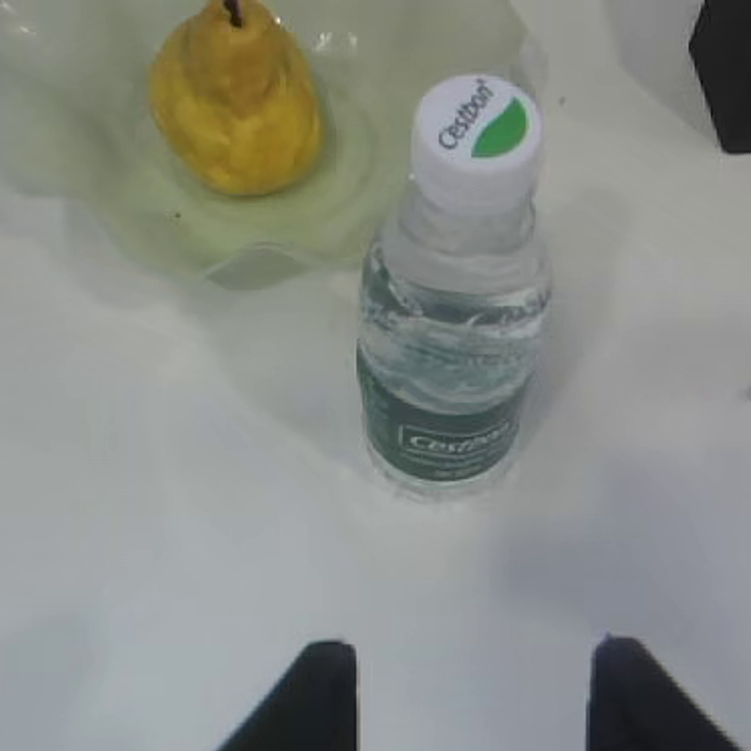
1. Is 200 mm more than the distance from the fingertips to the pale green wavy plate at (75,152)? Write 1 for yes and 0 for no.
0
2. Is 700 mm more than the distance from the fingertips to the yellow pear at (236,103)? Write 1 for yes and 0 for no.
1
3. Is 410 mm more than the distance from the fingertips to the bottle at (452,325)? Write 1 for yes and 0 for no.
1
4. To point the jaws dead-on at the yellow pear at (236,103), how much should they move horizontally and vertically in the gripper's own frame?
left by 90 mm, up by 60 mm
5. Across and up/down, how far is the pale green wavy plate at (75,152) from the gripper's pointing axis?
left by 160 mm, up by 40 mm
